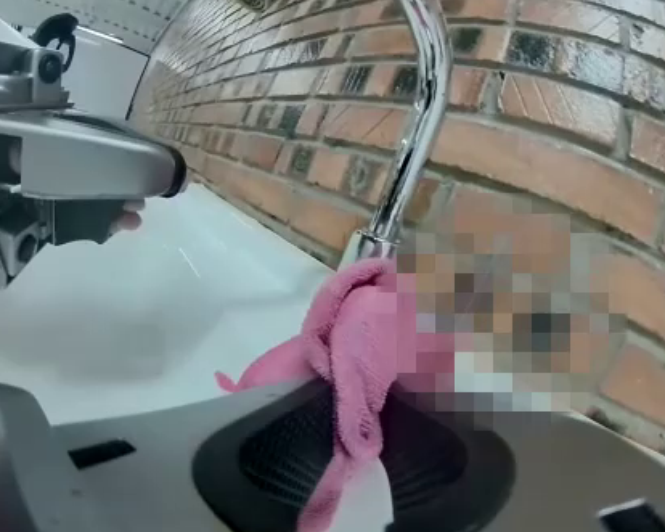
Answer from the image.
**Question:** For this image, determine the depth of point [288, 66]. [millimetres] Answer in JSON.
**Answer:** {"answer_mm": 345}

**Question:** Tell me the distance from the viewpoint to point [447, 77]. [millimetres] Answer in JSON.
**Answer:** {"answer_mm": 118}

**Question:** Looking at this photo, what's the depth of point [280, 92] (millimetres)? Answer in JSON.
**Answer:** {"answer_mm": 354}

**Question:** Find the distance between point [230, 187] and the camera. [millimetres] Answer in JSON.
**Answer:** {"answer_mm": 436}

**Question:** Give me the depth of point [261, 122]. [millimetres] Answer in JSON.
**Answer:** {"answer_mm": 383}

**Question:** What's the depth to point [503, 68] (millimetres)? Answer in JSON.
**Answer:** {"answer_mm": 155}

**Question:** Is the gap between the camera and point [392, 102] smaller than 400 millimeters? Answer in JSON.
**Answer:** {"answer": true}

